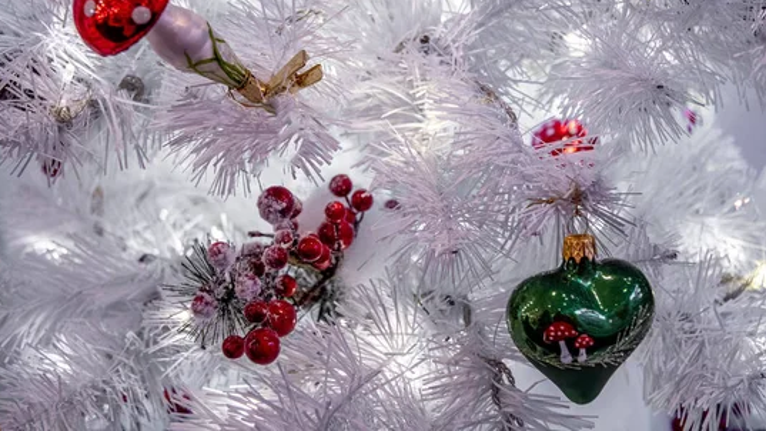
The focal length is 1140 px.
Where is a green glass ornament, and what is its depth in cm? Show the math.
Pixel: (581, 318)
Opposite edges: (551, 380), (611, 259)
Size in pixels = √((611 − 551)² + (380 − 259)²) = 135 px
Actual size ≈ 6.6 cm
Distance = focal length × actual size / size in pixels = 1140 × 6.6 / 135 = 55.7 cm
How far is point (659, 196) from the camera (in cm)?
77.9
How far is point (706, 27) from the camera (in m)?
0.62
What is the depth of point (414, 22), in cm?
65.2
